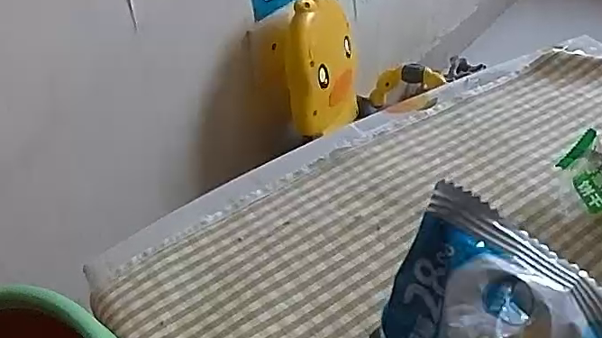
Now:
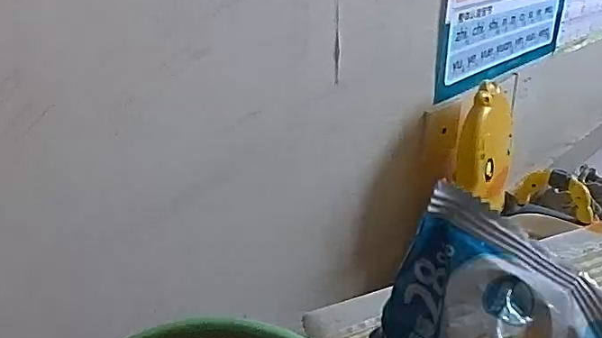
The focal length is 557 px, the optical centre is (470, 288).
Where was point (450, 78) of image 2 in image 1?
out of view
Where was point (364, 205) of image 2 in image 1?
[198, 139]
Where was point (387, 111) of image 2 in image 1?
[201, 39]
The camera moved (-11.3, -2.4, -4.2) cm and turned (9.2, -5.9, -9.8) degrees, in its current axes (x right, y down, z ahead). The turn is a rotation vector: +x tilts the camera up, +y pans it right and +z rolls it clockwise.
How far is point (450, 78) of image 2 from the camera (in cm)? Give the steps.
Same point in image 1: out of view, so can't triangulate
Estimated depth ≈ 78.2 cm
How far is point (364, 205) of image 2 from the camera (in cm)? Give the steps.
Same point in image 1: (198, 139)
Lens distortion: too large to triangulate
Estimated depth ≈ 75.8 cm
